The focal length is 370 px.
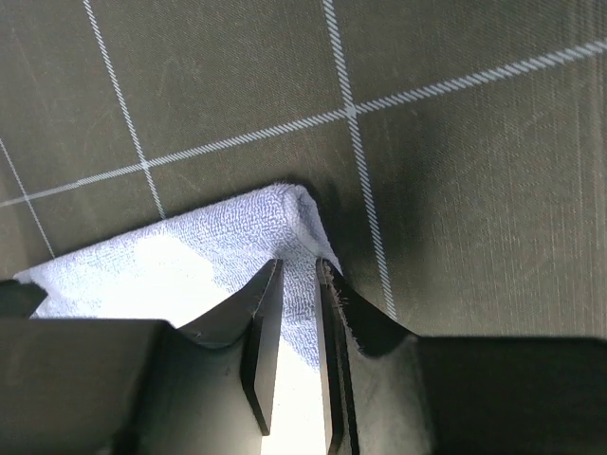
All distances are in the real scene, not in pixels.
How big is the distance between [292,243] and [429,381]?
0.377ft

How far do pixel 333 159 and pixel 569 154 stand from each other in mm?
72

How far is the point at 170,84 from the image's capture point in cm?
15.4

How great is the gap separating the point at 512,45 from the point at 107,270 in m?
0.210

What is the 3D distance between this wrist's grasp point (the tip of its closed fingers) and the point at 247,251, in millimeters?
24

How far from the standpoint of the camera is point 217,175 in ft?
0.526

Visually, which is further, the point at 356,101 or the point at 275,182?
the point at 275,182

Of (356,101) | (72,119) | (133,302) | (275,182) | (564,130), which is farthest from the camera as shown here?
(133,302)

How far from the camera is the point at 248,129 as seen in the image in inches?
5.75

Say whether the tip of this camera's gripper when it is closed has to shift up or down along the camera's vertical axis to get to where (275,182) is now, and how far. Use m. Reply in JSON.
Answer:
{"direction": "up", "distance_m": 0.036}

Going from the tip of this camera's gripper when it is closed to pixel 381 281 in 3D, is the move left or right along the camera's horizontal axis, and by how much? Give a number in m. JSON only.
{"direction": "right", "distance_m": 0.033}

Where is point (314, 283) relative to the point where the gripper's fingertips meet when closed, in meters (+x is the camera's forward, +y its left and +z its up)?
(0.003, -0.007, -0.005)

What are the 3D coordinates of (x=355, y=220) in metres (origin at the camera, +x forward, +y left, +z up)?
(0.141, -0.019, 0.003)

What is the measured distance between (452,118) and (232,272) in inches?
4.32

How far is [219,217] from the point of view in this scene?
0.517 ft

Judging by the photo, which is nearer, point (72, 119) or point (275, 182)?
point (275, 182)

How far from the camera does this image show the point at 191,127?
15.7cm

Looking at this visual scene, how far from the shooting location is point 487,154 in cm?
11.5

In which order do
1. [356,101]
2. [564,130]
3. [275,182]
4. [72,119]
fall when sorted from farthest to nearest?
[72,119], [275,182], [356,101], [564,130]

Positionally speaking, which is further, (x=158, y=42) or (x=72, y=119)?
(x=72, y=119)

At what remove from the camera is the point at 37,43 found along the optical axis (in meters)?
0.177

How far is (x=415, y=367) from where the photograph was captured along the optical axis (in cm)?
3.6

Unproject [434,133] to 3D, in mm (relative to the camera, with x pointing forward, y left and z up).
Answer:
(119, -42, 30)

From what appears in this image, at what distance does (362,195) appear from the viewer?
0.136 m

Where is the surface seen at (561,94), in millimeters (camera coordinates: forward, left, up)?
(102, -71, 37)

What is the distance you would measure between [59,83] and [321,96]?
14.0 centimetres

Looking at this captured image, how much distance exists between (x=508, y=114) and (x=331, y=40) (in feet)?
0.197
